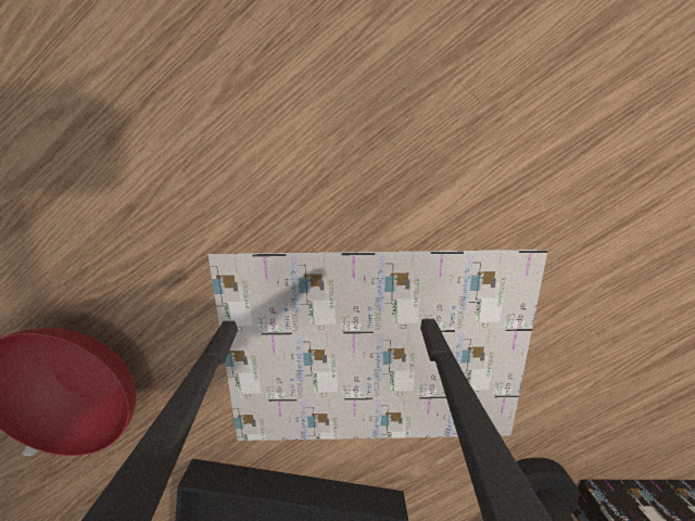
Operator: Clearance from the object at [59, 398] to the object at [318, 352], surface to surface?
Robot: 7.7 centimeters
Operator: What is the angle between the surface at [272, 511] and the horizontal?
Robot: 0°
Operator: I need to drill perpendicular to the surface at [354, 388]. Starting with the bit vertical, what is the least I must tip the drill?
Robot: 0°
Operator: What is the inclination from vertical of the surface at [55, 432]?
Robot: 32°
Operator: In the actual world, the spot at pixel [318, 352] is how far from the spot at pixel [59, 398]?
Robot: 26.2 centimeters
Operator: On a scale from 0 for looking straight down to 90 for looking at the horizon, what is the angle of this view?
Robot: 17°
